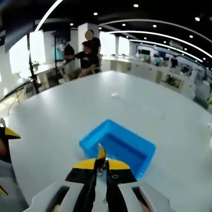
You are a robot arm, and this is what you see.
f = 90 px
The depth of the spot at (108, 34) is 384 cm.
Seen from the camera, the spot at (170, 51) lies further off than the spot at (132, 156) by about 318 cm.
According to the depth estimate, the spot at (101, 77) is 84 cm from the camera.
